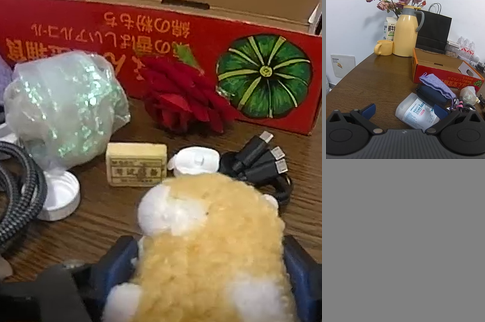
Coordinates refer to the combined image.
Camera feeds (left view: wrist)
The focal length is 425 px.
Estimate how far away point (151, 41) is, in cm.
26.4
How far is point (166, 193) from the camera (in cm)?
13.2
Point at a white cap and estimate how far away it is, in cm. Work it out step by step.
Location: (194, 160)
Edges: (168, 163), (219, 158)
Span in the image = √((219 - 168)² + (163 - 158)²) = 51 px
Physical span ≈ 2.8 cm
Distance from the camera = focal length · physical span / span in the image = 425 · 2.8 / 51 = 23.3 cm
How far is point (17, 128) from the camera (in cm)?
20.9
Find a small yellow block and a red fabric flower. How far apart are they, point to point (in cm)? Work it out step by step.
Small yellow block: at (135, 164), depth ≈ 21.4 cm
Red fabric flower: at (186, 102), depth ≈ 24.1 cm
Difference across the image ≈ 4.2 cm
Depth difference = 24.1 - 21.4 = 2.7 cm
Total distance = √(difference across the image² + depth difference²) = √(4.2² + 2.7²) = 5.0 cm
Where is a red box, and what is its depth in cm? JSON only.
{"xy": [149, 48], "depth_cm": 26.7}
